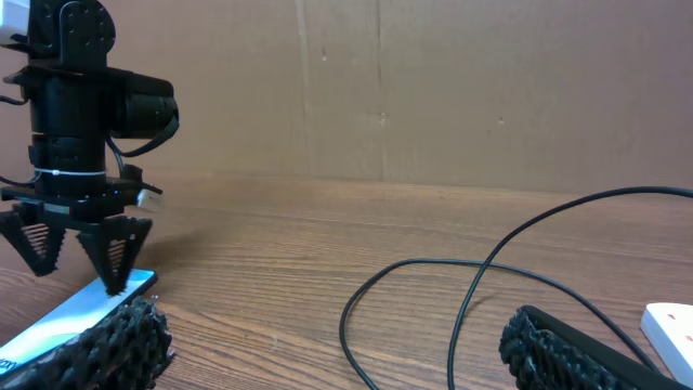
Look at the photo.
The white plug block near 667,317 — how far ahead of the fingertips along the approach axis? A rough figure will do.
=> 15 centimetres
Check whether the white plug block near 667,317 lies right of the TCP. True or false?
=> true
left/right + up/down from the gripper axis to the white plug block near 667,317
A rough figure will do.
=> right 27 centimetres, down 14 centimetres
